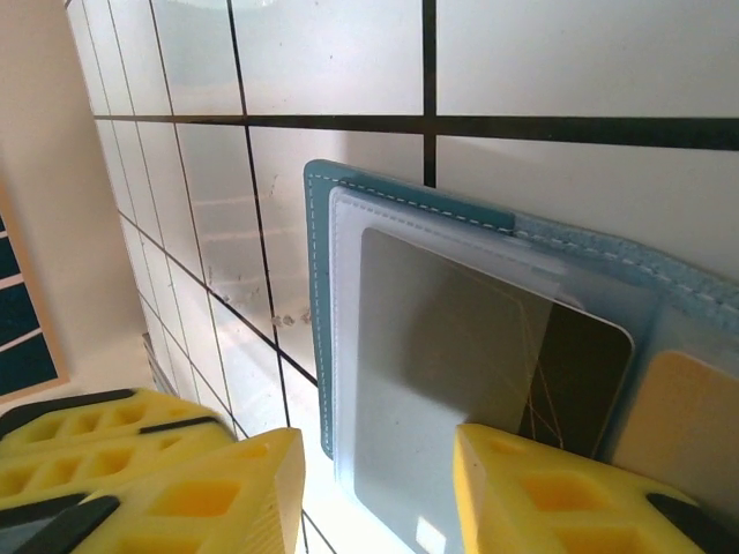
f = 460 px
what is distance of the orange card at x=680, y=416 to the camera
[A] 6.7 cm [B] 11.6 cm
[A]
Measure the orange card at x=680, y=416 to the spot at x=336, y=180, straight line.
[A] 72.9 cm [B] 16.8 cm [C] 8.0 cm [D] 35.0 cm
[C]
camera to the spot at x=724, y=242 distance pls
[A] 10.5 cm [B] 6.0 cm
[B]
Could you check if the spot at x=262, y=429 is closer to the camera than 60 cm?
[A] No [B] Yes
[B]
From this vantage point, how far off is the spot at x=513, y=424?
[A] 8.2 cm [B] 3.9 cm
[A]
I need to know which of the spot at x=27, y=189 and the spot at x=84, y=506 is farther from the camera.
[A] the spot at x=27, y=189 [B] the spot at x=84, y=506
[A]
If you stretched a string from the spot at x=513, y=424 straight to the spot at x=262, y=429, how long would it be?
[A] 11.5 cm [B] 21.6 cm [C] 6.1 cm
[B]
